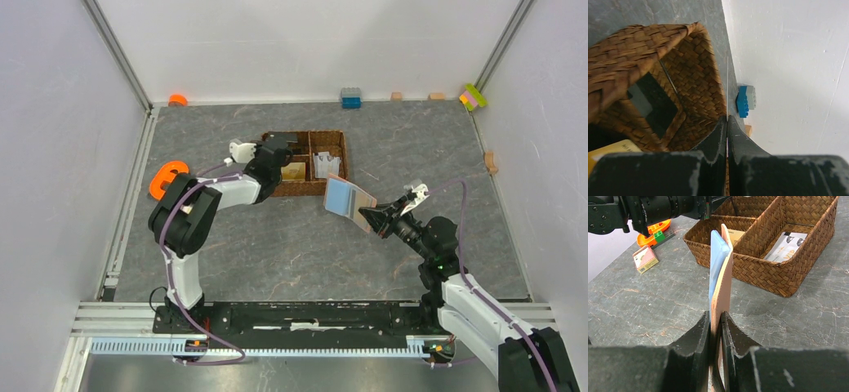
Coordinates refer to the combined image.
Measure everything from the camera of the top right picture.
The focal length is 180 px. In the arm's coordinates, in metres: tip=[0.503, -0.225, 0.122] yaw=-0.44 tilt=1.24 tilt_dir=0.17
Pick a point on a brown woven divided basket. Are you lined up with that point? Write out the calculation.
Brown woven divided basket: pixel (615, 45)
Going straight down, the gripper lands at: (636, 105)
Error right in the picture ≈ -0.029 m
Error up in the picture ≈ 0.062 m
Picture right, in the arm's axes = (cos(yaw), sin(yaw)) = (cos(-0.44), sin(-0.44)) = (0.905, -0.426)
Picture up, in the arm's axes = (-sin(yaw), cos(yaw)) = (0.426, 0.905)
Move = error right * picture right + error up * picture up = -0.029 * (0.905, -0.426) + 0.062 * (0.426, 0.905) = (0.000, 0.068) m
Goal = tip + move = (0.503, -0.225) + (0.000, 0.068) = (0.503, -0.157) m
Distance to move = sqrt(0.000^2 + 0.068^2) = 0.068 m
Lined up (within 0.02 m)? 0.068 >= 0.02, so no
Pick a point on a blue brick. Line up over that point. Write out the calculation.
Blue brick: pixel (745, 100)
Going straight down, the gripper lands at: (636, 105)
Error right in the picture ≈ 0.308 m
Error up in the picture ≈ -0.087 m, after correcting for the viewing angle (in raw pixels, the point is above the landing spot)
Picture right, in the arm's axes = (cos(yaw), sin(yaw)) = (cos(-0.44), sin(-0.44)) = (0.905, -0.426)
Picture up, in the arm's axes = (-sin(yaw), cos(yaw)) = (0.426, 0.905)
Move = error right * picture right + error up * picture up = 0.308 * (0.905, -0.426) + (-0.087) * (0.426, 0.905) = (0.242, -0.210) m
Goal = tip + move = (0.503, -0.225) + (0.242, -0.210) = (0.745, -0.435) m
Distance to move = sqrt(0.242^2 + (-0.210)^2) = 0.320 m
Lined up before the move (within 0.02 m)? 0.320 >= 0.02, so no
